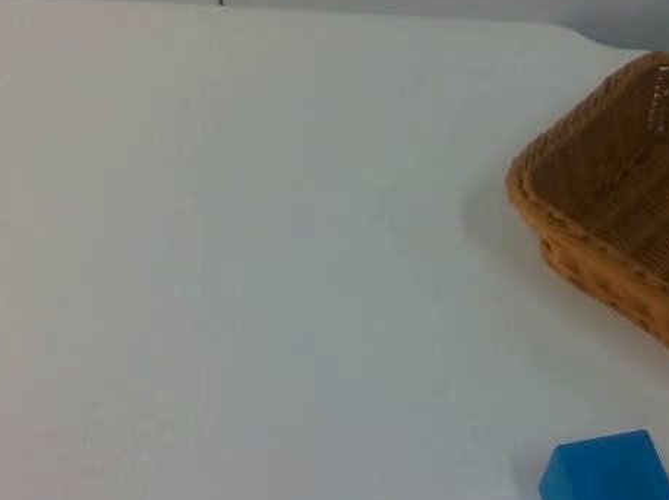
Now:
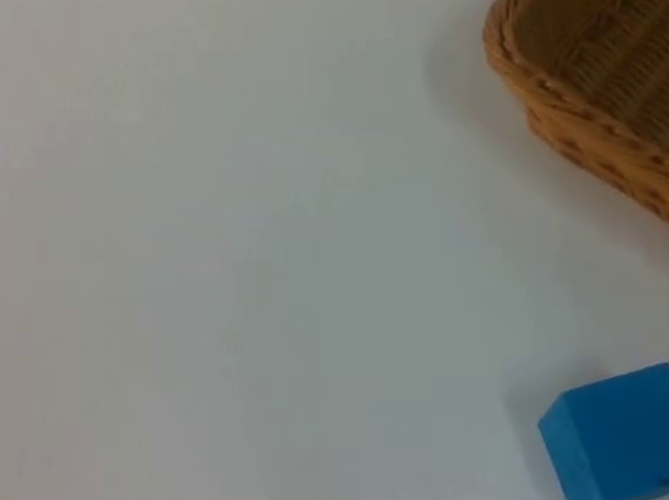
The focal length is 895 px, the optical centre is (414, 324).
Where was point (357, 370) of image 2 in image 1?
[389, 433]
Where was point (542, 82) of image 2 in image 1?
[551, 213]
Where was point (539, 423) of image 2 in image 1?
[539, 486]
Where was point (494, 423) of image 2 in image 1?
[501, 484]
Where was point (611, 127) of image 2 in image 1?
[605, 249]
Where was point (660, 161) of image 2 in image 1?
[644, 275]
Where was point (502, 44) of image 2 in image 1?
[521, 186]
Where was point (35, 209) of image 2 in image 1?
[144, 294]
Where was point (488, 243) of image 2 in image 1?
[504, 343]
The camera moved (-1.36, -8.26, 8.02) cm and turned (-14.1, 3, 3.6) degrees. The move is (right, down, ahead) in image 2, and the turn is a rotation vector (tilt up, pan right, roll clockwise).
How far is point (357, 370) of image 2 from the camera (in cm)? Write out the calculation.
In image 1: (389, 433)
Lens distortion: small
With the camera's turn undone = (389, 433) rotated by (14.1, -3, -3.6) degrees = (342, 215)
Disparity in y = 215 - 370 = -155 px
Pixels from centre = 215 - 324 = -109 px
Depth = (focal length · move down - pixels from centre · move ahead) / disparity = (895 · (-8.26) - (-109) · 8.02) / (-155) = (-7392.7 - (-874.18)) / (-155) = -6518.52 / (-155) = 42.1 cm
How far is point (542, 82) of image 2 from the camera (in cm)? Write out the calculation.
In image 1: (551, 213)
Lens distortion: small
With the camera's turn undone = (551, 213) rotated by (14.1, -3, -3.6) degrees = (496, -29)
Disparity in y = -29 - 82 = -111 px
Pixels from centre = -29 - 324 = -353 px
Depth = (focal length · move down - pixels from centre · move ahead) / disparity = (895 · (-8.26) - (-353) · 8.02) / (-111) = (-7392.7 - (-2831.06)) / (-111) = -4561.64 / (-111) = 41.1 cm
